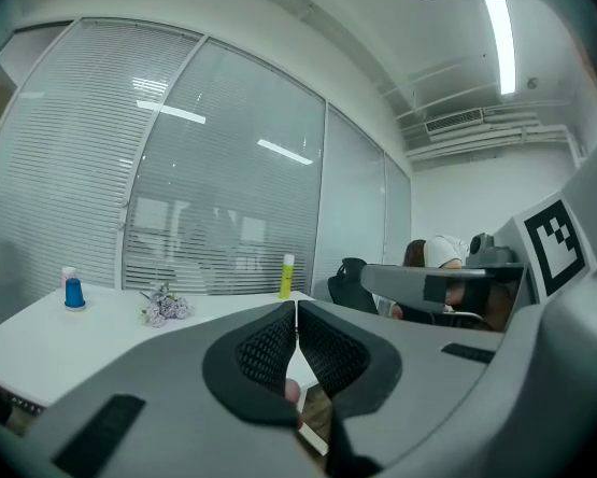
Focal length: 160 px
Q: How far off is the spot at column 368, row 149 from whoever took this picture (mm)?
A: Roughly 1580 mm.
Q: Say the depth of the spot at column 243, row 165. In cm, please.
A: Roughly 78.4 cm.
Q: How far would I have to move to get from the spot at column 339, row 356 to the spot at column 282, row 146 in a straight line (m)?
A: Roughly 1.065 m.
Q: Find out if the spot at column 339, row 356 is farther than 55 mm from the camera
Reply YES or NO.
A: YES.
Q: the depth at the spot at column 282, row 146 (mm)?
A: Roughly 919 mm.
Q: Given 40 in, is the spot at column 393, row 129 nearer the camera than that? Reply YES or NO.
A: NO.
